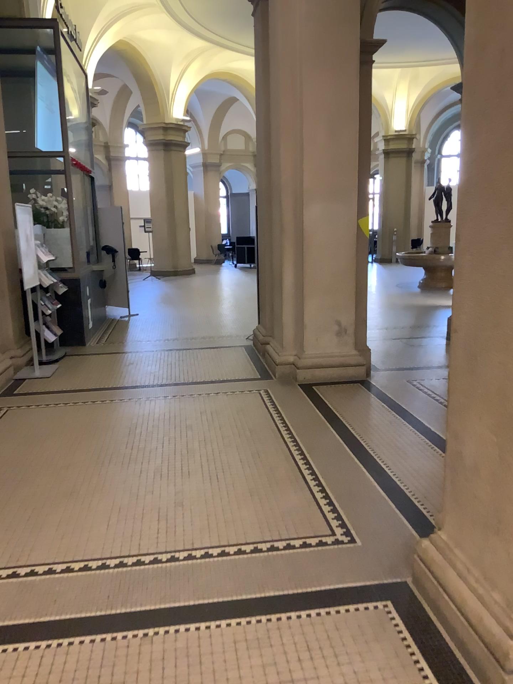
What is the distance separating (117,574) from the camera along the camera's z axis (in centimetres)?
256

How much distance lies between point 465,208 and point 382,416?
2784mm

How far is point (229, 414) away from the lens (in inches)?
184

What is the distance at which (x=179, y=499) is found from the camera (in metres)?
3.25

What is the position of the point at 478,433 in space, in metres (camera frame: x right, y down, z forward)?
(0.80, 0.35, 2.03)

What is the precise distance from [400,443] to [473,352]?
2097mm

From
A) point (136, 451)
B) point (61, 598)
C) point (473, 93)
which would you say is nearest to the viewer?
point (473, 93)

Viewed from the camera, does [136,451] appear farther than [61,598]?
Yes

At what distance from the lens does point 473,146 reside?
6.35ft

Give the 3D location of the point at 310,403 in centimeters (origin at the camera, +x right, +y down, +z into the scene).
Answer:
(47, 60, 492)

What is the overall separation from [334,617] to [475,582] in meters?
0.58

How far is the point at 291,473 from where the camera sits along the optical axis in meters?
3.57

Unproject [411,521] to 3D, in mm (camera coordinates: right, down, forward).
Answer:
(816, 975, 2969)

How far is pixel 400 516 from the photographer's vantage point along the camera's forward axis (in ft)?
9.91

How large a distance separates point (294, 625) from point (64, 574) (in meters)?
1.08

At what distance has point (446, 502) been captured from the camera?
2186mm

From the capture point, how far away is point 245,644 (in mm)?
2125

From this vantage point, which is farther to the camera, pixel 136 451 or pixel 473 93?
pixel 136 451

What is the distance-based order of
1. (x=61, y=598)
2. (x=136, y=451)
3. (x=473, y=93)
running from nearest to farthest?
(x=473, y=93) → (x=61, y=598) → (x=136, y=451)

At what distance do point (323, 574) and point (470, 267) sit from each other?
148cm

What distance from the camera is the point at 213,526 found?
2957 mm

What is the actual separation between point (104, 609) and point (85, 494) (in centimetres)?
109
